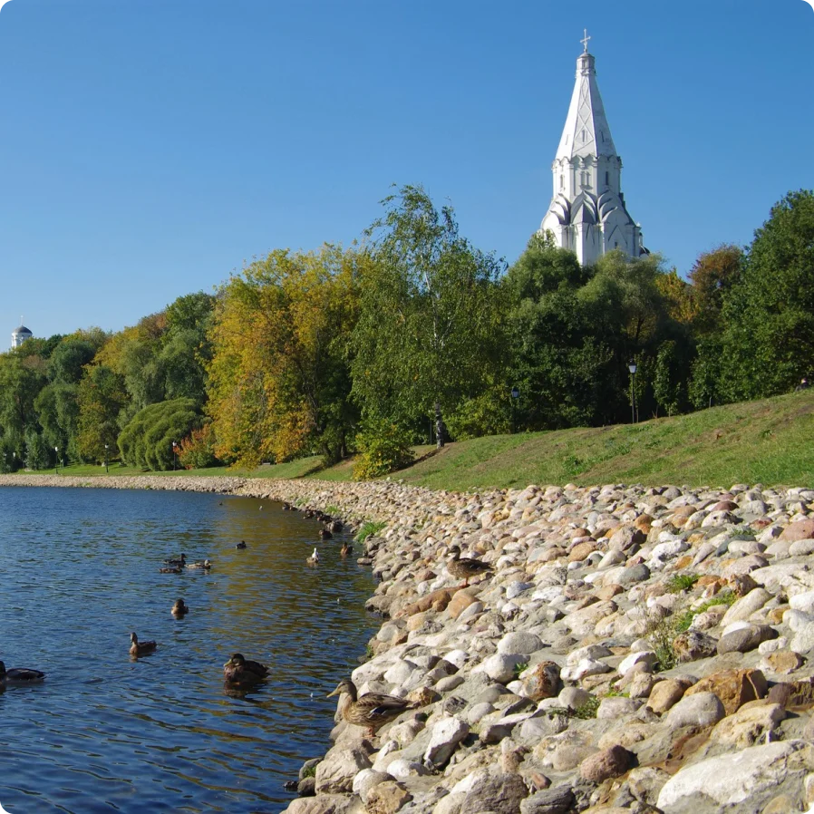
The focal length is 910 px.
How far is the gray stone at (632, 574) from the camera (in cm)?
1016.4
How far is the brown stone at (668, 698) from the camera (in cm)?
633.2
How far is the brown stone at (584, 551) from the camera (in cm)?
1249.2
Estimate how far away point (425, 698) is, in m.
8.398
